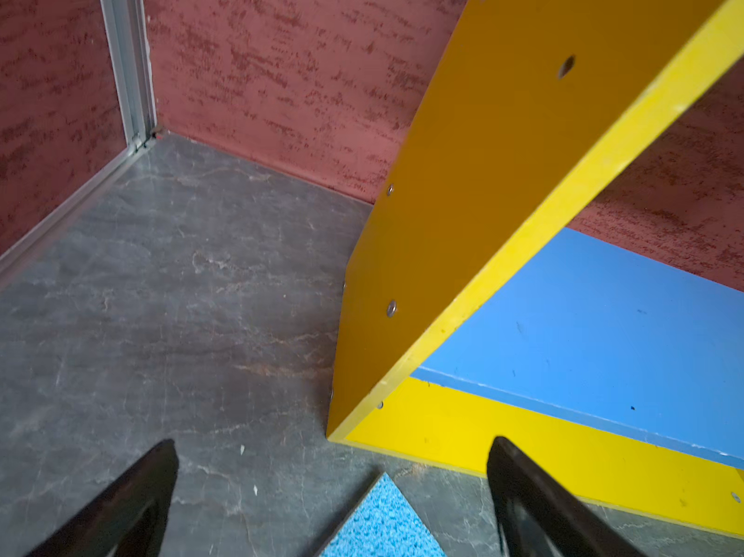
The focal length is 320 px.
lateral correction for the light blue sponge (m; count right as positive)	+0.038
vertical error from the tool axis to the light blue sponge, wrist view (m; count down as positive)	+0.175
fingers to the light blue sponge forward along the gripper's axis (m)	0.066
